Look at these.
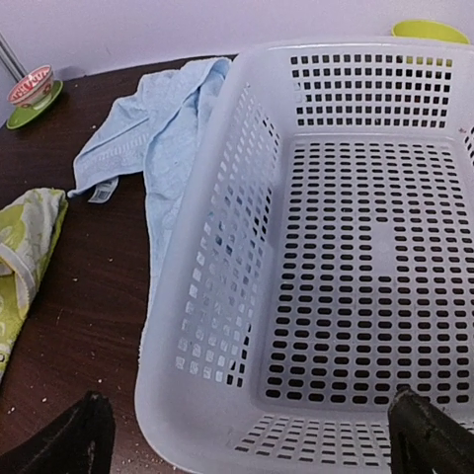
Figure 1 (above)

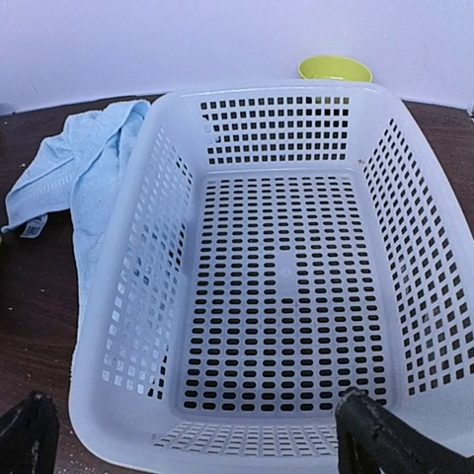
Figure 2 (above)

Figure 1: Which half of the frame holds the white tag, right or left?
left

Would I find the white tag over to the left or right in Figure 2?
left

